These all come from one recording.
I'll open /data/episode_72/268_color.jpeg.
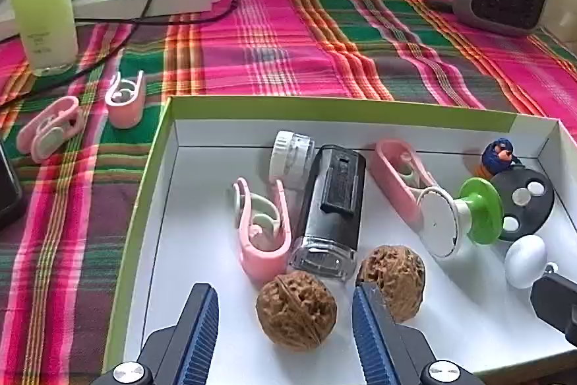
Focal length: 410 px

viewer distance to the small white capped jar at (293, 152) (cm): 19.3
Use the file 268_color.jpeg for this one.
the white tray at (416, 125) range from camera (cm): 22.0
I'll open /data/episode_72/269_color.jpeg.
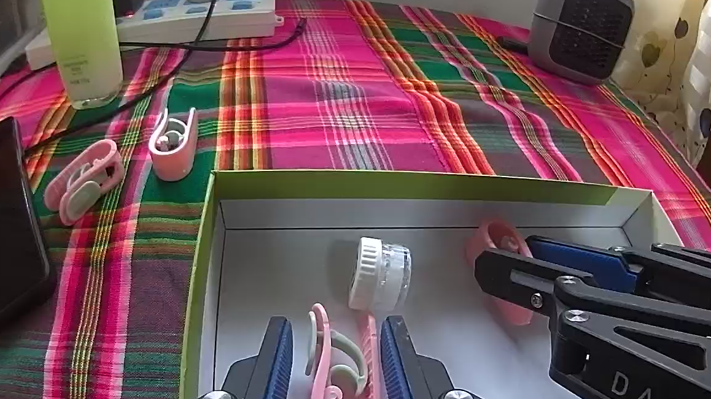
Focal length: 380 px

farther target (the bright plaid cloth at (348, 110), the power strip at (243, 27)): power strip
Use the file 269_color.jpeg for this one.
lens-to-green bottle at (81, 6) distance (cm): 16.5
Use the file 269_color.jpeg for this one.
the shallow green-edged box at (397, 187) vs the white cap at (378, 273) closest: white cap
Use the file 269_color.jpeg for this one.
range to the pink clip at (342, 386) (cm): 11.7
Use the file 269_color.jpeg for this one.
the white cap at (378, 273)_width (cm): 2.1
